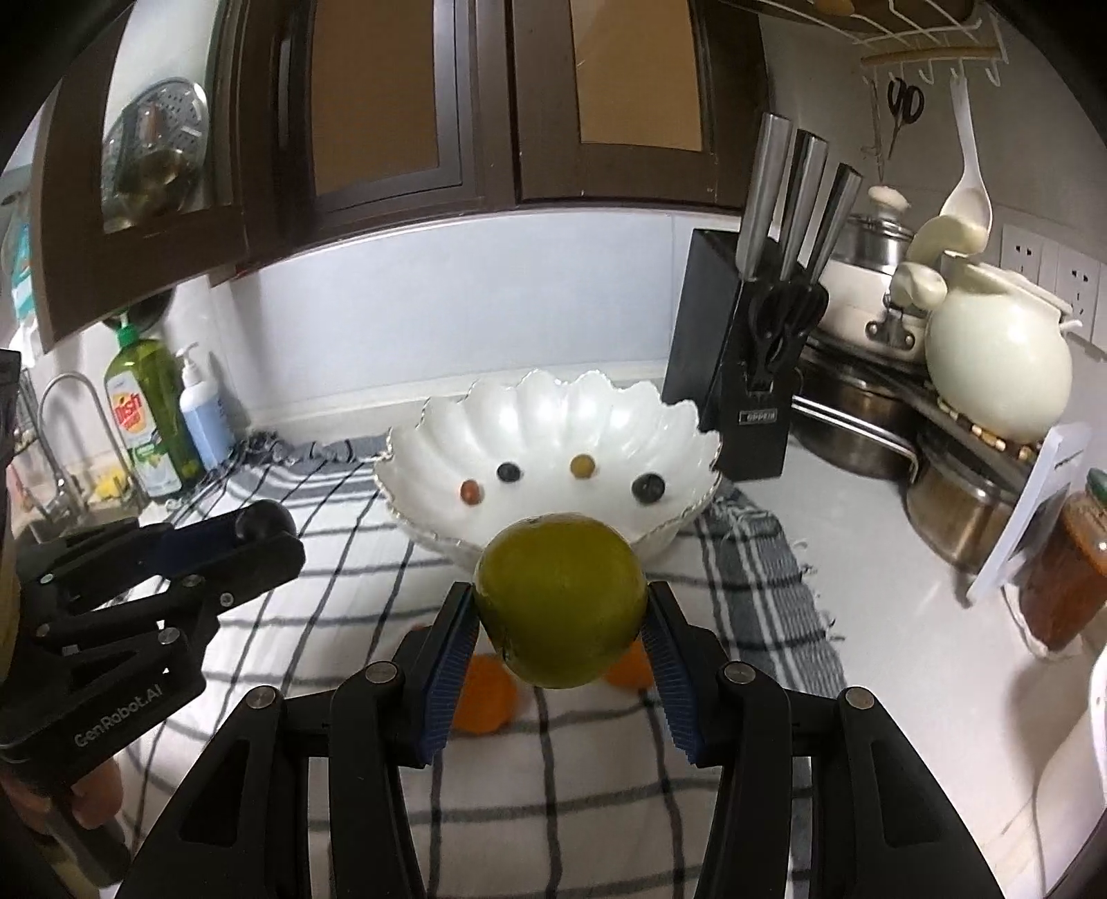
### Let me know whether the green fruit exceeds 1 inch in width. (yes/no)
yes

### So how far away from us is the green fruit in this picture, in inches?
3.9 inches

